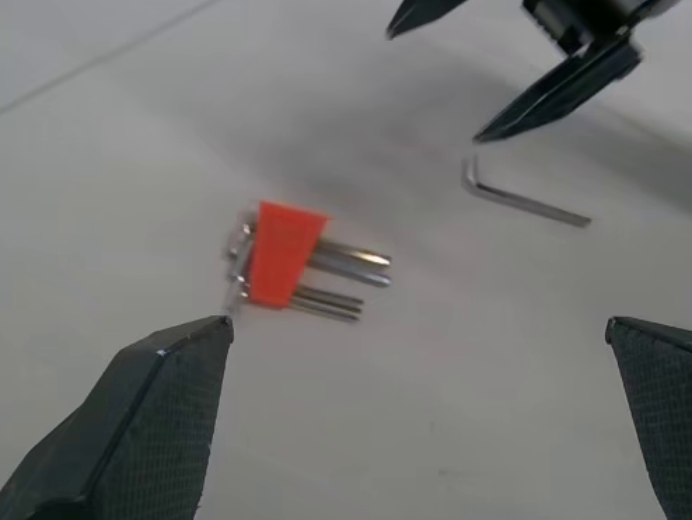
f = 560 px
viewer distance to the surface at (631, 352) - 0.09 metres
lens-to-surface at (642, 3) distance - 0.22 metres
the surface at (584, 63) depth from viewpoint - 0.22 metres
